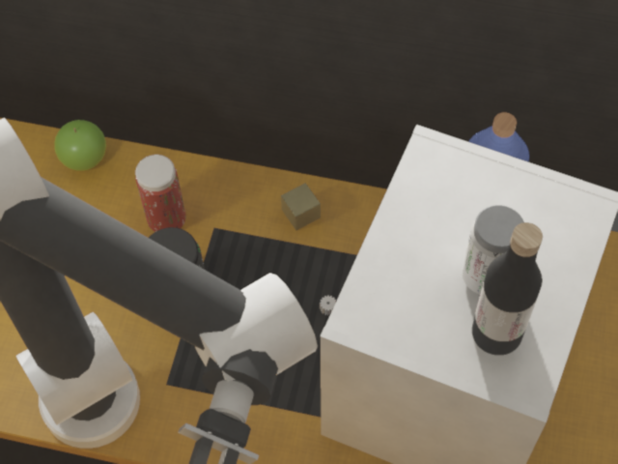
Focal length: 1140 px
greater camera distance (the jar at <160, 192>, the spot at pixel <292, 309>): jar at <160, 192>
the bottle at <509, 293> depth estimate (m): 1.2
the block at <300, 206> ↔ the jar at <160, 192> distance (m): 0.2
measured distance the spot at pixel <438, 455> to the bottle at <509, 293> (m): 0.4
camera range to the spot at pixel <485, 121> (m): 2.1
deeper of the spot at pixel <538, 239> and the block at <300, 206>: block at <300, 206>
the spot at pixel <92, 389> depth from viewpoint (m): 1.5
